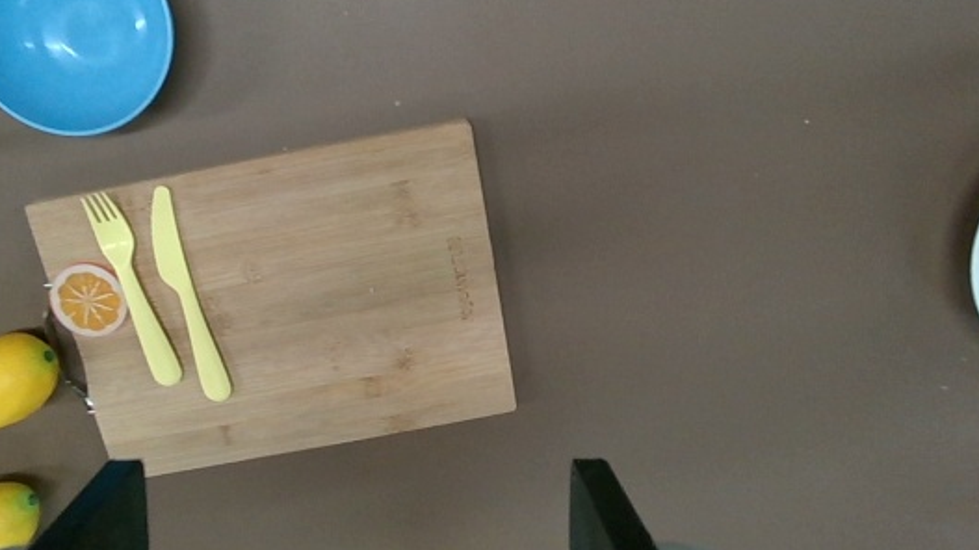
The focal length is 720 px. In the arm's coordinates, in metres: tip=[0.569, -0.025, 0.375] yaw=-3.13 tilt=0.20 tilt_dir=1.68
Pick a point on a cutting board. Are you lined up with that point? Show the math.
Cutting board: at (344, 261)
Where the gripper would land: (380, 142)
Offset right in the picture: about -0.029 m
Offset up in the picture: about -0.089 m
Picture right, in the arm's axes = (cos(yaw), sin(yaw)) = (cos(-3.13), sin(-3.13)) = (-1.000, -0.012)
Picture up, in the arm's axes = (-sin(yaw), cos(yaw)) = (0.012, -1.000)
Move = offset right * picture right + offset up * picture up = -0.029 * (-1.000, -0.012) + (-0.089) * (0.012, -1.000) = (0.028, 0.089) m
New position = tip + move = (0.569, -0.025) + (0.028, 0.089) = (0.597, 0.064) m
Length of the move = sqrt(0.028^2 + 0.089^2) = 0.093 m
Lined up (within 0.02 m)? 0.093 >= 0.02, so no
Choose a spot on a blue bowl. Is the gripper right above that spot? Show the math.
Blue bowl: at (62, 19)
Where the gripper would land: (380, 142)
Offset right in the picture: about -0.217 m
Offset up in the picture: about 0.092 m
Picture right, in the arm's axes = (cos(yaw), sin(yaw)) = (cos(-3.13), sin(-3.13)) = (-1.000, -0.012)
Picture up, in the arm's axes = (-sin(yaw), cos(yaw)) = (0.012, -1.000)
Move = offset right * picture right + offset up * picture up = -0.217 * (-1.000, -0.012) + 0.092 * (0.012, -1.000) = (0.218, -0.089) m
New position = tip + move = (0.569, -0.025) + (0.218, -0.089) = (0.787, -0.114) m
Length of the move = sqrt(0.218^2 + (-0.089)^2) = 0.235 m
Lined up (within 0.02 m)? 0.235 >= 0.02, so no
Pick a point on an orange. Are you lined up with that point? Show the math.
Orange: at (88, 301)
Where the gripper would land: (380, 142)
Offset right in the picture: about -0.223 m
Offset up in the picture: about -0.114 m
Picture right, in the arm's axes = (cos(yaw), sin(yaw)) = (cos(-3.13), sin(-3.13)) = (-1.000, -0.012)
Picture up, in the arm's axes = (-sin(yaw), cos(yaw)) = (0.012, -1.000)
Move = offset right * picture right + offset up * picture up = -0.223 * (-1.000, -0.012) + (-0.114) * (0.012, -1.000) = (0.222, 0.117) m
New position = tip + move = (0.569, -0.025) + (0.222, 0.117) = (0.791, 0.092) m
Length of the move = sqrt(0.222^2 + 0.117^2) = 0.251 m
Lined up (within 0.02 m)? 0.251 >= 0.02, so no
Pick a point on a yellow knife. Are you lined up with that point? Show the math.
Yellow knife: at (166, 236)
Where the gripper would land: (380, 142)
Offset right in the picture: about -0.160 m
Offset up in the picture: about -0.065 m
Picture right, in the arm's axes = (cos(yaw), sin(yaw)) = (cos(-3.13), sin(-3.13)) = (-1.000, -0.012)
Picture up, in the arm's axes = (-sin(yaw), cos(yaw)) = (0.012, -1.000)
Move = offset right * picture right + offset up * picture up = -0.160 * (-1.000, -0.012) + (-0.065) * (0.012, -1.000) = (0.159, 0.067) m
New position = tip + move = (0.569, -0.025) + (0.159, 0.067) = (0.728, 0.042) m
Length of the move = sqrt(0.159^2 + 0.067^2) = 0.173 m
Lined up (within 0.02 m)? 0.173 >= 0.02, so no
